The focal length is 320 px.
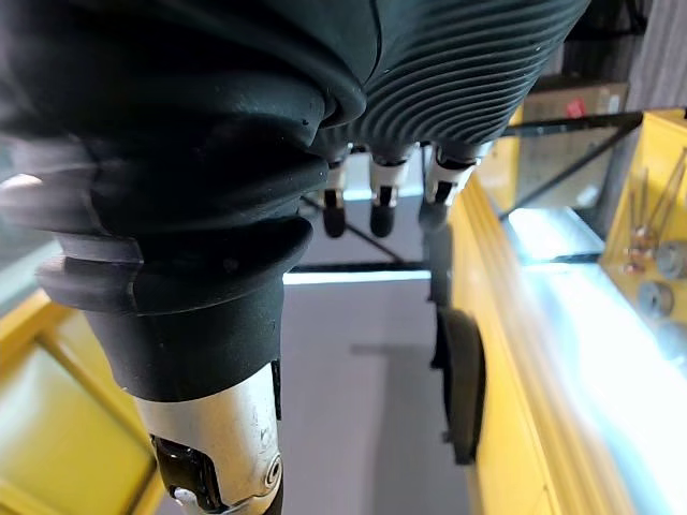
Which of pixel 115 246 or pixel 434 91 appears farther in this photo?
pixel 434 91

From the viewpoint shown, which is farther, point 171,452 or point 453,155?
point 453,155

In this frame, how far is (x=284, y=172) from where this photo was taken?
0.065 metres

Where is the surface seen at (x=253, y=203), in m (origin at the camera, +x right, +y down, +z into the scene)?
(-0.016, -0.013, 0.062)

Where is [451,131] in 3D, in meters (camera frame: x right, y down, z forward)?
(0.040, -0.049, 0.114)

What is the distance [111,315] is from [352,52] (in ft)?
0.232

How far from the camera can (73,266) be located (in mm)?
62

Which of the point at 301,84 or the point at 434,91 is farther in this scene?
the point at 434,91

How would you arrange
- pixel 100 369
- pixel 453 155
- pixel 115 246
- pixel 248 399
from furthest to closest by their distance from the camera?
pixel 100 369 > pixel 453 155 > pixel 248 399 > pixel 115 246

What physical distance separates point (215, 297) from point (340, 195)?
0.144 meters

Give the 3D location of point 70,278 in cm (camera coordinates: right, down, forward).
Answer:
(-5.1, 0.1, 6.2)

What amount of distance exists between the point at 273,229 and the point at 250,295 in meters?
0.015

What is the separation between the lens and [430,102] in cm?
9.6

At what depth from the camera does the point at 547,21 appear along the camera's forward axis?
0.261 feet

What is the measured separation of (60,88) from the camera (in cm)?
4.5

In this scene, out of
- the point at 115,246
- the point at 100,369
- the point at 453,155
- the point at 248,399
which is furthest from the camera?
the point at 100,369

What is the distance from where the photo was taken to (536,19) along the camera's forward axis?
0.079 meters

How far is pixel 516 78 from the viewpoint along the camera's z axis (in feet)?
0.293

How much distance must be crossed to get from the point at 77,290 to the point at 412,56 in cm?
8.9

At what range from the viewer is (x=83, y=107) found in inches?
1.84

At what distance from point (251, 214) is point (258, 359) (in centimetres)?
3.7

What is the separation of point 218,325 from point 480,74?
9.2 cm

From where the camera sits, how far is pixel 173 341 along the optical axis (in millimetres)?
69
